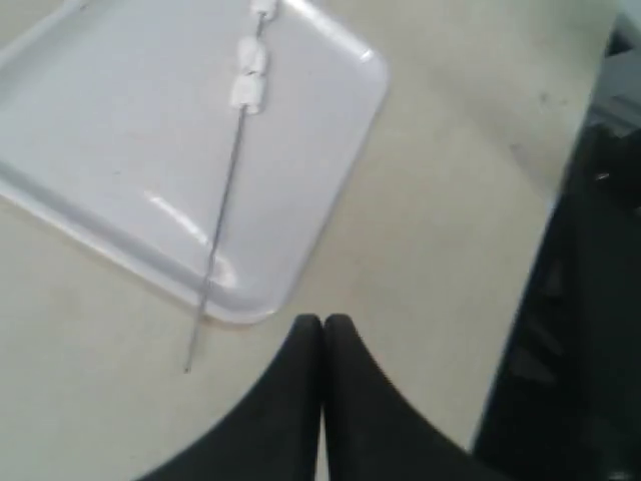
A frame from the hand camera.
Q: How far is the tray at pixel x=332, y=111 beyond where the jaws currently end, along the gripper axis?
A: 29.9 centimeters
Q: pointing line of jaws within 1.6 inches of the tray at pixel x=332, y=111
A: yes
